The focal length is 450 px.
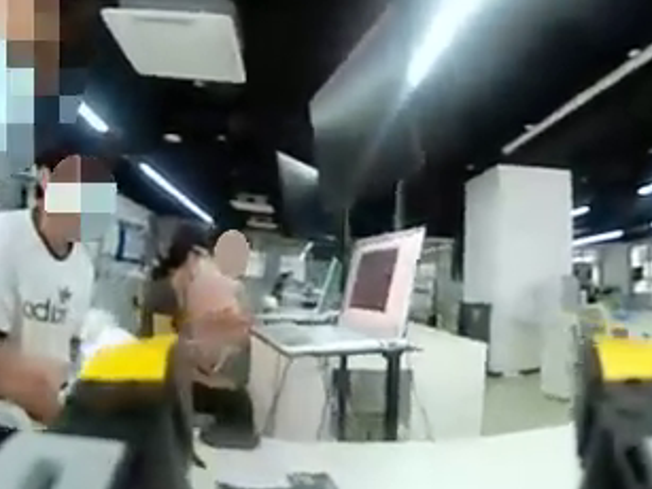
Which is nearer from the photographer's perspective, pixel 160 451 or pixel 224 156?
pixel 160 451

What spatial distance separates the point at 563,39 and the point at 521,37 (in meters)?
0.32

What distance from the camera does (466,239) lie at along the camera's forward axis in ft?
17.99

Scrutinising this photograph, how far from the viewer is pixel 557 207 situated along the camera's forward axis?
15.979 feet

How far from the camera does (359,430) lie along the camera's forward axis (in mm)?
2399

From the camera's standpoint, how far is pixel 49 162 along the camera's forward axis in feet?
3.07

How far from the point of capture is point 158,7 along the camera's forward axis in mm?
2416

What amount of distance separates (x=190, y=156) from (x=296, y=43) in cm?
294.1

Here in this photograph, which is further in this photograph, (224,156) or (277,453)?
(224,156)

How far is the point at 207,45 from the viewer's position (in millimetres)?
2791

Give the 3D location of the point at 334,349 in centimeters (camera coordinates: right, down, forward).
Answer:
(1.3, 20.7, 86.4)

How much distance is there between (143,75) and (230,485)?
151.38 inches

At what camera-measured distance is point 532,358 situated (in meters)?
4.51

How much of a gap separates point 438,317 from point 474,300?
60.9 cm

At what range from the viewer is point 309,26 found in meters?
2.82

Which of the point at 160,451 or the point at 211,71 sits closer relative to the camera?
the point at 160,451

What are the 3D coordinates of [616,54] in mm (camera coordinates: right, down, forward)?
(2149, -1327, 2570)

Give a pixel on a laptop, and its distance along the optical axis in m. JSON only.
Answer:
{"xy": [379, 285], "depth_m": 1.066}
